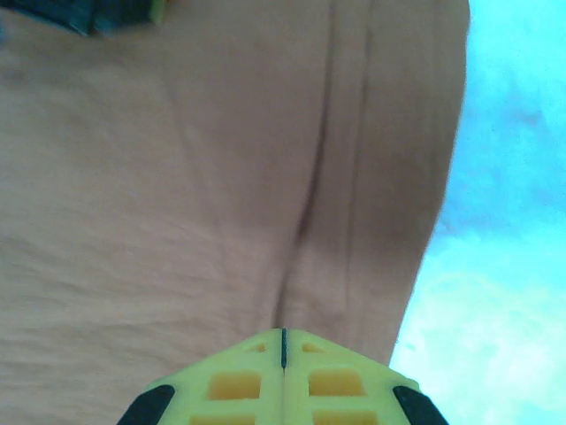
> What's the depth of the spot at (334, 210) in this frame? In millimetres, please. Reply in plain English.
Seen from the camera, the spot at (334, 210) lies at a depth of 208 millimeters.
> What's the distance to the spot at (408, 288) from the camera position? In millimetres, please. Reply in plain English.
Seen from the camera, the spot at (408, 288) lies at a depth of 203 millimeters.
> What's the spatial distance between the spot at (155, 235) and the spot at (350, 103)? In millimetres, please. Reply in plain English.
The direct distance between the spot at (155, 235) and the spot at (350, 103) works out to 144 millimeters.
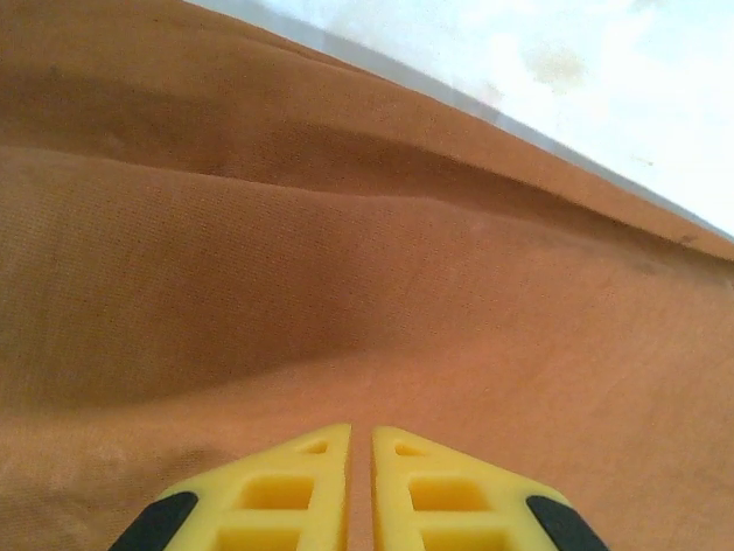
> What's the depth of the spot at (525, 171) in this frame? In millimetres, please. Reply in plain English.
Seen from the camera, the spot at (525, 171) lies at a depth of 175 millimeters.
> What's the distance to the spot at (663, 295) from the camera position? In millimetres, please. Reply in plain English.
Seen from the camera, the spot at (663, 295) lies at a depth of 198 millimeters.
> What's the spatial distance between the spot at (588, 284) and the spot at (15, 79)? In millimetres, please. Reply in plain English.
The direct distance between the spot at (588, 284) and the spot at (15, 79) works out to 215 millimeters.
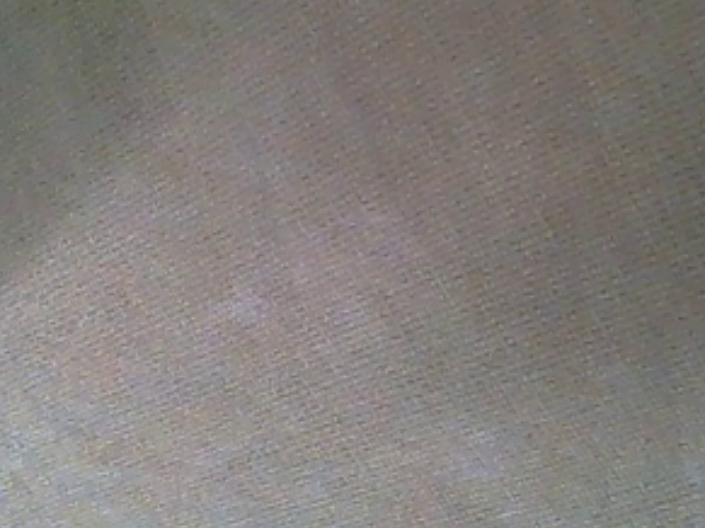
> What's the depth of the spot at (543, 442) in this frame? In millimetres, please. Reply in plain English.
Seen from the camera, the spot at (543, 442) lies at a depth of 105 millimeters.
> What's the distance to the spot at (173, 228) from the camera position? In millimetres, please. Reply in plain English.
Seen from the camera, the spot at (173, 228) lies at a depth of 112 millimeters.
> What's the spatial distance between the spot at (679, 512) and the spot at (173, 228)? In millimetres, please. Reply in plain English.
The direct distance between the spot at (679, 512) and the spot at (173, 228) works out to 63 millimeters.
